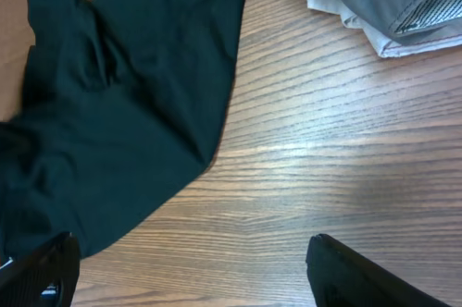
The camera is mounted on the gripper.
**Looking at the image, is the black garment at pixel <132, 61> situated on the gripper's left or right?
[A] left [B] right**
A

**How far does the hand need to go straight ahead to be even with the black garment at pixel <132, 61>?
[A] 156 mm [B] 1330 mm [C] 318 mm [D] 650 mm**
C

